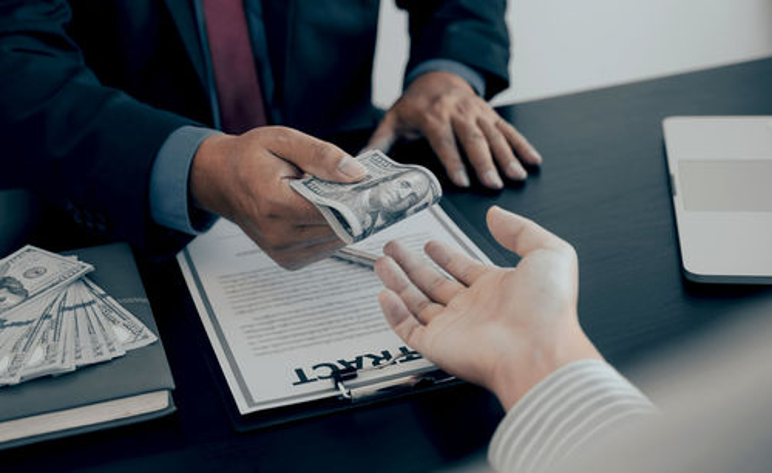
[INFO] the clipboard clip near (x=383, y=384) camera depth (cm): 81.1
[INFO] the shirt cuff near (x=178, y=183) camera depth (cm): 97.2
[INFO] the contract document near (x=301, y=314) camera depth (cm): 88.9
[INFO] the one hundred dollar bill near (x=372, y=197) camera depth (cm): 87.5
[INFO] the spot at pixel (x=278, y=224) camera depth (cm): 90.8
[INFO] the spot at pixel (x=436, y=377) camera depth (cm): 82.0
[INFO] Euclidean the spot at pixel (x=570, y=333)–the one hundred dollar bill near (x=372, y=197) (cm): 18.0
